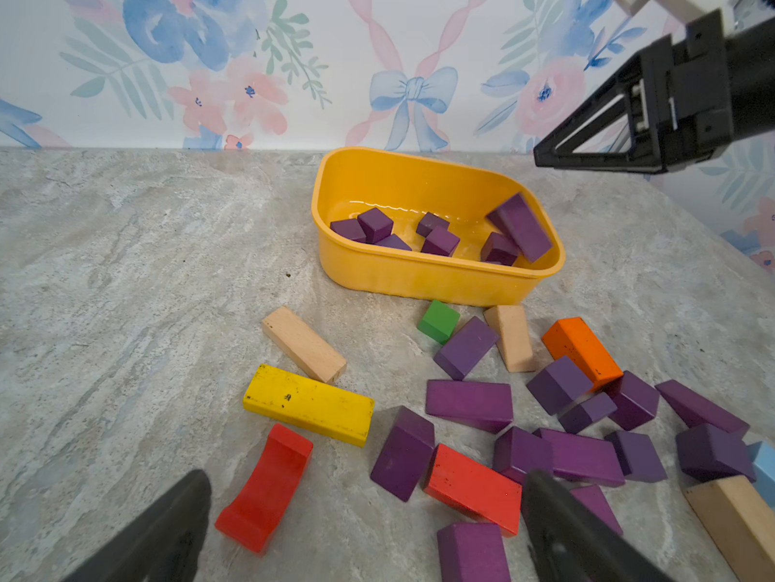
Which side of the frame, left or right, would you cut away to lose the purple brick at pixel column 473, row 340 while keeping the red block at pixel column 251, row 518? Answer in JSON.
Answer: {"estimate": "right"}
If a divider is placed between the red block at pixel column 251, row 518 and the purple brick at pixel column 473, row 340, on which side of it in the image does the red block at pixel column 251, row 518 end up, left or right? Answer in JSON.
Answer: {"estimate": "left"}
If pixel rows were numbered from the bottom of the photo upward, which of the red block at pixel column 251, row 518 or the purple brick at pixel column 473, row 340 would sit on a higher-numbered row? Answer in JSON.
Answer: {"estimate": "the purple brick"}
